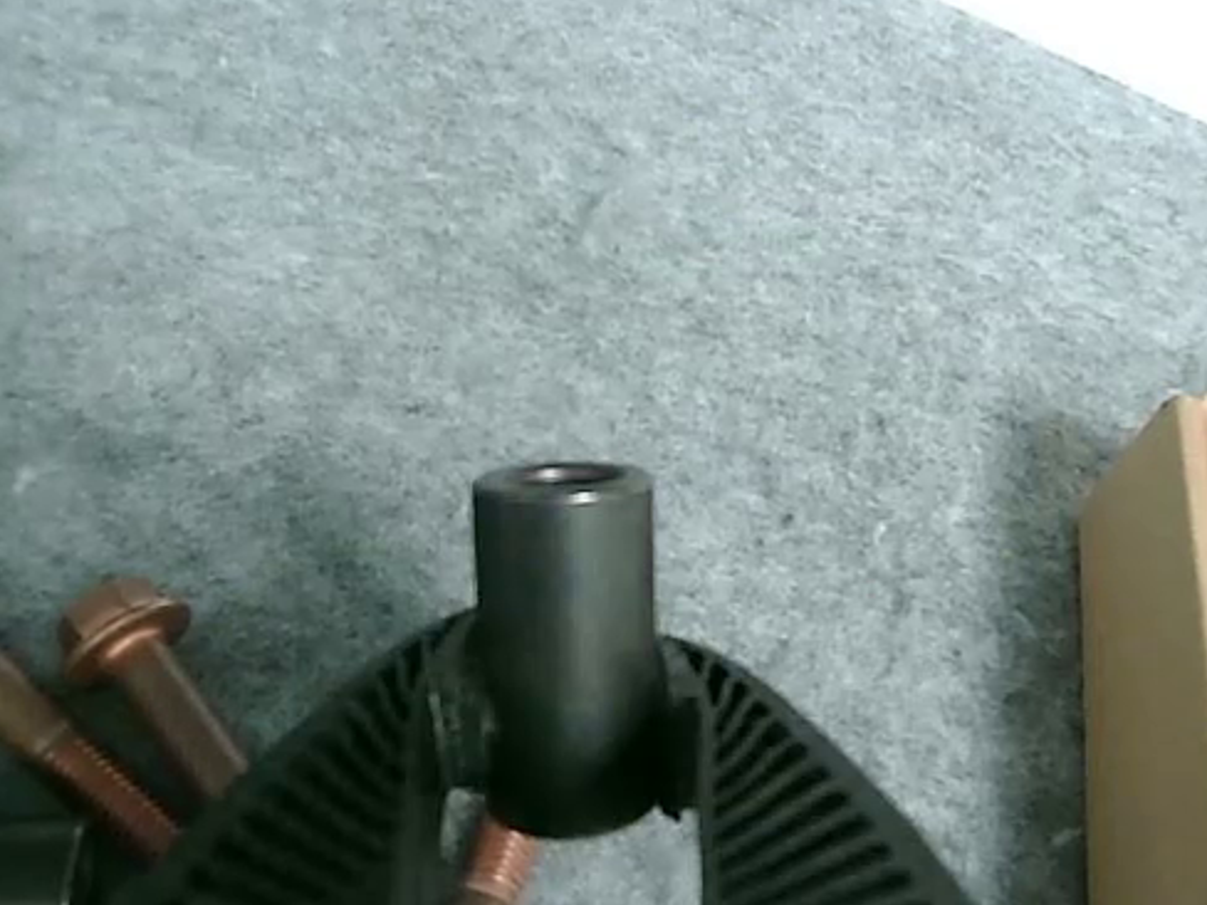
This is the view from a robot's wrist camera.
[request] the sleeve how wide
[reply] about 19 mm
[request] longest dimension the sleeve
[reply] about 39 mm
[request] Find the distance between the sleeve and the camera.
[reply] about 111 mm
